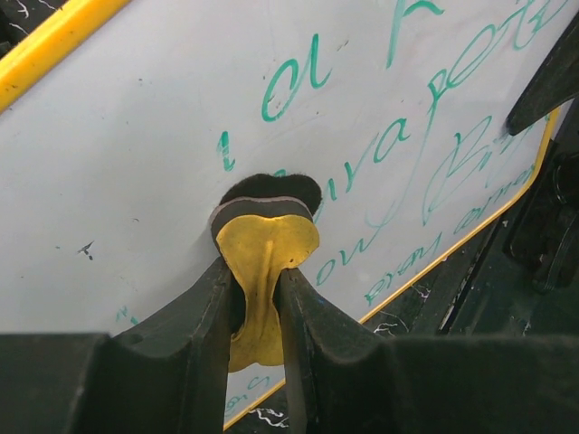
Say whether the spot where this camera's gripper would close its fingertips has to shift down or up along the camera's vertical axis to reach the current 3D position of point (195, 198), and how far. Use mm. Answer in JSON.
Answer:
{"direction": "up", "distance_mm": 25}

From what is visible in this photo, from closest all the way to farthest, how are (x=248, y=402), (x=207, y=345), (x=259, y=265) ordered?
(x=207, y=345) < (x=259, y=265) < (x=248, y=402)

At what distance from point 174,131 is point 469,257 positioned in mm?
348

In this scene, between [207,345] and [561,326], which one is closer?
[207,345]

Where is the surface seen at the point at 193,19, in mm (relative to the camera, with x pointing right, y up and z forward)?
(-23, 46, 90)

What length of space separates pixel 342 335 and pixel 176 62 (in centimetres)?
7.4

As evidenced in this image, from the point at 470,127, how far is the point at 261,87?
0.123 metres

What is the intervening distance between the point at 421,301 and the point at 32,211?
0.332m

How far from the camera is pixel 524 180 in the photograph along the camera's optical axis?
0.918ft

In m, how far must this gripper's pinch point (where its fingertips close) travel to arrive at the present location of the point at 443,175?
0.120

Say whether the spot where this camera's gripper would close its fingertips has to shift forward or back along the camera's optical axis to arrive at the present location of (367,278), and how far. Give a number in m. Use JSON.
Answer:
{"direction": "forward", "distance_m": 0.100}

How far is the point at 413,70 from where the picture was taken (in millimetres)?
143

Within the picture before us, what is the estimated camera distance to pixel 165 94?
0.099 metres

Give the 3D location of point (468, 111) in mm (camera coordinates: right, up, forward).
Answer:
(80, 47, 181)

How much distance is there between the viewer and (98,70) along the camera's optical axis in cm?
8.6

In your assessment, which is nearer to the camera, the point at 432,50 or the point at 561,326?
the point at 432,50

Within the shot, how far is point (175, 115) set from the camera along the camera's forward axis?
104mm

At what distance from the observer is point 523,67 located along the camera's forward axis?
7.14 inches

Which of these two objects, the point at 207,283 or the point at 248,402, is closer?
the point at 207,283

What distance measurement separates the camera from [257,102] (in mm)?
116

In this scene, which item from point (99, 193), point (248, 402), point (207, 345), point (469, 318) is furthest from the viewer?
point (469, 318)

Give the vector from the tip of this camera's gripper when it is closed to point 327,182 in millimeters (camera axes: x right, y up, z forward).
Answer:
(28, 33, 11)

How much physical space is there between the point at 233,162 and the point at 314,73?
3.7 centimetres

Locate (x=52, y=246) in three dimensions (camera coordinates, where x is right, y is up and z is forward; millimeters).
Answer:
(-69, -9, 109)

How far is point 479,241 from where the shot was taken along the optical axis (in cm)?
38.7

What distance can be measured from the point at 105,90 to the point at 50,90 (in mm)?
12

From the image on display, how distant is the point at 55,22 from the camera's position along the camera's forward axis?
77 millimetres
